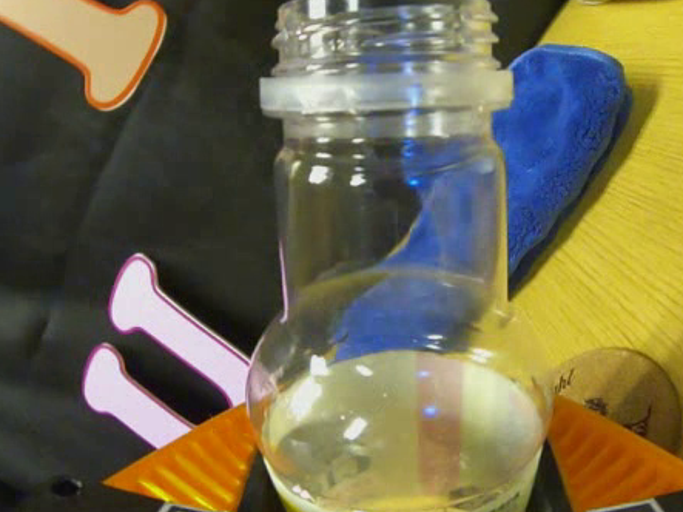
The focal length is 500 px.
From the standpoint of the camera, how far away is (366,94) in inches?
2.72

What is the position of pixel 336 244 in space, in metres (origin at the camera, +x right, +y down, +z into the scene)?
(-0.001, -0.002, 0.080)

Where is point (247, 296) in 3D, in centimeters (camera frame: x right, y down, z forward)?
(-10.8, 5.5, 55.7)

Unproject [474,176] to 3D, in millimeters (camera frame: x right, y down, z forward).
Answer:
(21, -14, 76)

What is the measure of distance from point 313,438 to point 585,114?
0.775ft

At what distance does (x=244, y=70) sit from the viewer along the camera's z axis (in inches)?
17.64

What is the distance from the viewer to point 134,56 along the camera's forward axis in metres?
0.423

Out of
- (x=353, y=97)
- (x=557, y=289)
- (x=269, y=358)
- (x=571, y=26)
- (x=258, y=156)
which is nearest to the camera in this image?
(x=353, y=97)

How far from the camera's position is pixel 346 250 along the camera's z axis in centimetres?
8.0

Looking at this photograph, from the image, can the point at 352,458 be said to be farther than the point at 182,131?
No

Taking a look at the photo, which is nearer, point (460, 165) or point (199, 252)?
point (460, 165)

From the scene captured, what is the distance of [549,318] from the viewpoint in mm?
227

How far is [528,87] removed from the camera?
28.3 cm

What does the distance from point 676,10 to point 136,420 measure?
2.402 feet

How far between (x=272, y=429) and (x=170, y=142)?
44.3 cm

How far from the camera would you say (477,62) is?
0.073 m

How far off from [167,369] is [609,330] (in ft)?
1.737

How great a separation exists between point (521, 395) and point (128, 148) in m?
0.486

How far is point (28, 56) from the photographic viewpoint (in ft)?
1.355

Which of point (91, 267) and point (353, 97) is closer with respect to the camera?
point (353, 97)

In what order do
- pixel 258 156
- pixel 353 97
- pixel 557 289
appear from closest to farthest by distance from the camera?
1. pixel 353 97
2. pixel 557 289
3. pixel 258 156

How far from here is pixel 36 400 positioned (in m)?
0.569

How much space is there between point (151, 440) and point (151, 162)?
402 mm
